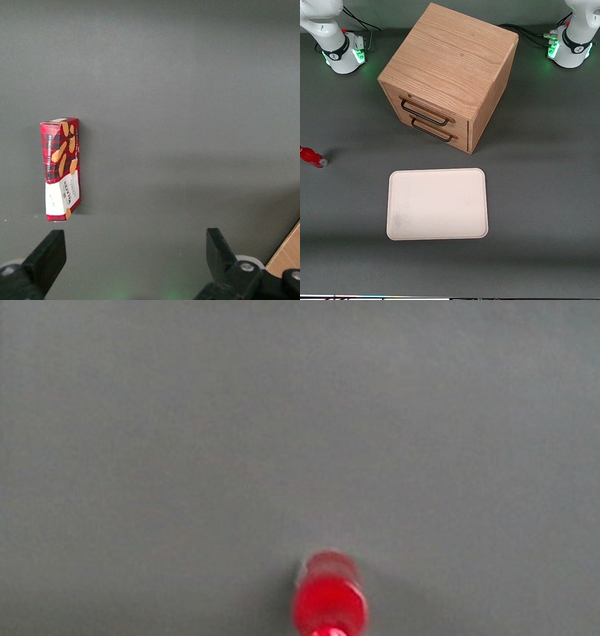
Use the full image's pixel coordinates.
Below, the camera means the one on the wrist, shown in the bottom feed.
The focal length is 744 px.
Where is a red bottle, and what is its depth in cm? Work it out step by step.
Position in the image: (332, 608)
Edge pixels: (292, 620), (366, 600)
Size in the image = √((366 − 292)² + (620 − 600)²) = 77 px
True size ≈ 5.3 cm
Depth = focal length × true size ÷ size in the image = 744 × 5.3 ÷ 77 = 51.2 cm
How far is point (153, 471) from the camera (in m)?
0.620
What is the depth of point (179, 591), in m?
0.633
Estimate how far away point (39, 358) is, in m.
0.610
